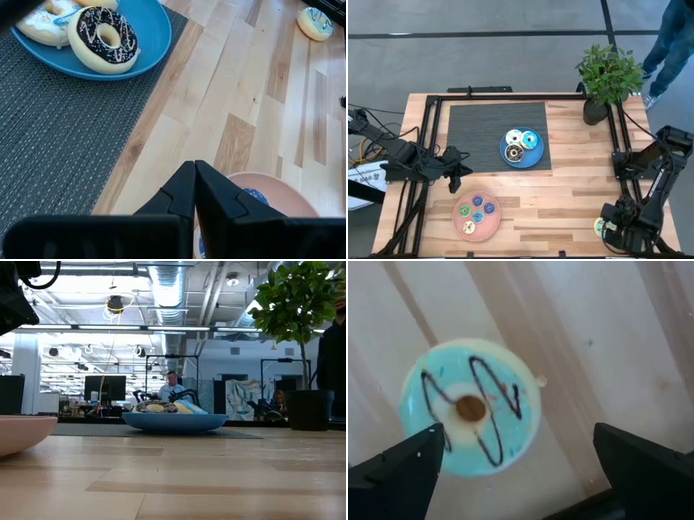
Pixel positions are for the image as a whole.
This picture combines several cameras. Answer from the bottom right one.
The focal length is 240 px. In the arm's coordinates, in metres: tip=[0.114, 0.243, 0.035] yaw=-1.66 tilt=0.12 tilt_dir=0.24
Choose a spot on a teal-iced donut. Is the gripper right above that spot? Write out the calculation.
Teal-iced donut: pixel (471, 408)
Going straight down, the gripper lands at: (518, 418)
Offset right in the picture ≈ -0.025 m
Offset up in the picture ≈ 0.004 m
Picture right, in the arm's axes = (cos(yaw), sin(yaw)) = (cos(-1.66), sin(-1.66)) = (-0.089, -0.996)
Picture up, in the arm's axes = (-sin(yaw), cos(yaw)) = (0.996, -0.089)
Move = offset right * picture right + offset up * picture up = -0.025 * (-0.089, -0.996) + 0.004 * (0.996, -0.089) = (0.006, 0.025) m
Goal = tip + move = (0.114, 0.243) + (0.006, 0.025) = (0.120, 0.268) m
Length of the move = sqrt(0.006^2 + 0.025^2) = 0.026 m
Lined up (within 0.02 m)? 0.026 >= 0.02, so no
